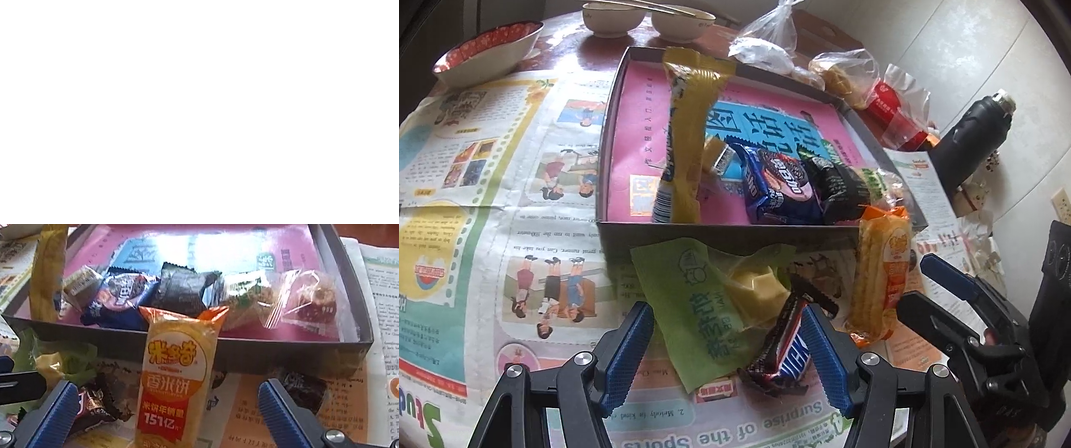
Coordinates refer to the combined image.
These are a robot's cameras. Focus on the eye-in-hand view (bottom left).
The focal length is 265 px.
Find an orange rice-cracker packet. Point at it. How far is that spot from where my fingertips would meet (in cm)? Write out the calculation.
Where the fingertips would meet: at (172, 383), depth ≈ 12.9 cm
Orange rice-cracker packet: at (168, 389), depth ≈ 13.2 cm
Ahead = object depth - fingertip depth = 13.2 - 12.9 = 0.3 cm
Right of the fingertips ≈ -0.2 cm
Down from the fingertips ≈ 0.4 cm
Straight-line distance = √(ahead² + right² + down²) = √(0.3² + (-0.2)² + 0.4²) = 0.5 cm
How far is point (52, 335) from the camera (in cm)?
20.5
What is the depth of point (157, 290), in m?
0.204
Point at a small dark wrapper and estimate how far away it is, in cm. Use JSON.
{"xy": [304, 389], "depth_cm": 13.5}
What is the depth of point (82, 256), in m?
0.316
